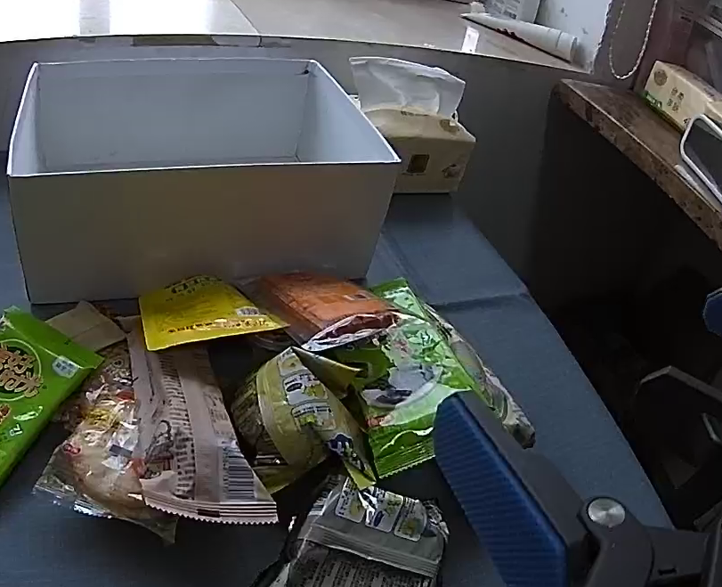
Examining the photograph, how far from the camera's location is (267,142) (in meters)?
0.58

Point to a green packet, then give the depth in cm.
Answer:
(10, 405), 28.0 cm

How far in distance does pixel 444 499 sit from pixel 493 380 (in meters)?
0.09

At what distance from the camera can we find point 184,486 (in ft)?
0.82

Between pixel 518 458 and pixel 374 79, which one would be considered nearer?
pixel 518 458

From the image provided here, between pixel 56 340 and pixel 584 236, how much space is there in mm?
1028

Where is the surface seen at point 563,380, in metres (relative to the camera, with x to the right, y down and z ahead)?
(0.183, 0.078, 0.461)

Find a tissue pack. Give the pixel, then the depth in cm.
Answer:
(417, 137), 55.8 cm

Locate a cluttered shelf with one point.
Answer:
(711, 174)

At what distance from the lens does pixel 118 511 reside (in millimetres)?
252

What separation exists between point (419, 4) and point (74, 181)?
0.72m

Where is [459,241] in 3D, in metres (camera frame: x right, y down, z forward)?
(0.105, -0.052, 0.570)

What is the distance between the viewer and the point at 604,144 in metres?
0.91

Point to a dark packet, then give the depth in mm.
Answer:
[357, 565], 274 mm

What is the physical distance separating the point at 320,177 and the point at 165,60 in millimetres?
225

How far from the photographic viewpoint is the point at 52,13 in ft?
1.63

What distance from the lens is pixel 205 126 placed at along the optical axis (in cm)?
53.5

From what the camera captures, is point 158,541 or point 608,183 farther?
point 608,183

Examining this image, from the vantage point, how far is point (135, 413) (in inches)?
11.52

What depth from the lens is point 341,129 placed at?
496 mm

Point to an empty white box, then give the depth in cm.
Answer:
(200,217), 37.6 cm

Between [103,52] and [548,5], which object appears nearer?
[103,52]
